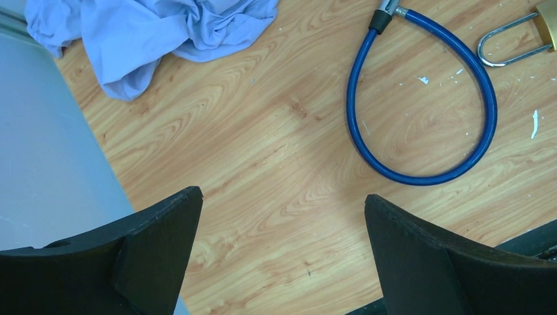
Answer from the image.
Which way, and how far, should the hand shift sideways to be centered on the brass padlock at (544, 14)? Report lengths in meters. A rough figure will do. -> right 0.29
